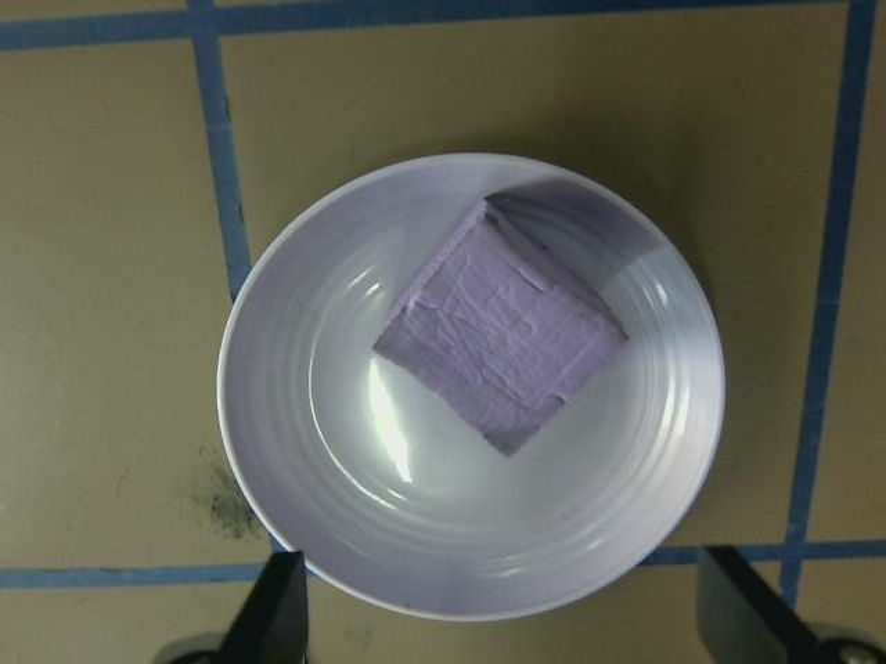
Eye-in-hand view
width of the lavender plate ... 19.7 cm
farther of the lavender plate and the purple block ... the lavender plate
